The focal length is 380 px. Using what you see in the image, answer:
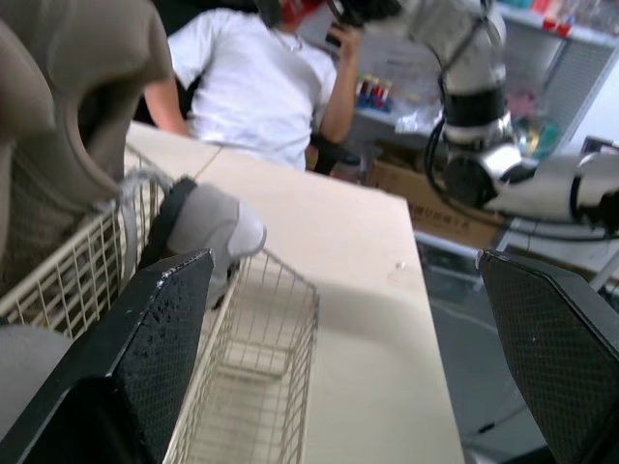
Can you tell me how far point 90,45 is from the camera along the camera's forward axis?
0.14m

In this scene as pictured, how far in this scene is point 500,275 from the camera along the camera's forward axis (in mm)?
92

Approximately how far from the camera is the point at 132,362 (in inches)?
2.34

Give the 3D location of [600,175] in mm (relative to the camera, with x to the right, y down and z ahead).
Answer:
(242, -49, 321)

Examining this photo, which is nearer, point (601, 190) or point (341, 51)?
point (601, 190)

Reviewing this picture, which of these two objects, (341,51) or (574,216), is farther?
(341,51)

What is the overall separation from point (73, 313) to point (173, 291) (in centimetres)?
16.2

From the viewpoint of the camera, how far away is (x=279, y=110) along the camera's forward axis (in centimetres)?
103.8

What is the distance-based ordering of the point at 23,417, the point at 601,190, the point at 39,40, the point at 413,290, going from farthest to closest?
1. the point at 413,290
2. the point at 601,190
3. the point at 39,40
4. the point at 23,417

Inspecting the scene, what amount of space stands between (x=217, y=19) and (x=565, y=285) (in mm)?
1202

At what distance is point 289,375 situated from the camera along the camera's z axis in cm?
34.3

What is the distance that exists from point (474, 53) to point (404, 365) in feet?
1.00

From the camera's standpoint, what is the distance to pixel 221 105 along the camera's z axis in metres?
1.02

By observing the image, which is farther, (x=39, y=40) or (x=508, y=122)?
(x=508, y=122)

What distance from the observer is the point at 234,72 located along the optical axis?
1033 millimetres

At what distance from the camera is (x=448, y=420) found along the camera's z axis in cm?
35.5

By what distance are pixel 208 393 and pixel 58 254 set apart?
0.18m

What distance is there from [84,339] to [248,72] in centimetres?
108.3

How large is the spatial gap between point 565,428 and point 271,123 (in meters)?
1.03

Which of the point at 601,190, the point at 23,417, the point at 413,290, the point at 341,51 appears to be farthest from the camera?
the point at 341,51

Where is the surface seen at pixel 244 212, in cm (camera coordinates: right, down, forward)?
(-4.2, -1.3, 23.5)

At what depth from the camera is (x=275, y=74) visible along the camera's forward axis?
3.445 feet

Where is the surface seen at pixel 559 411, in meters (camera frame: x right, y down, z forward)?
(0.045, 0.033, 0.070)
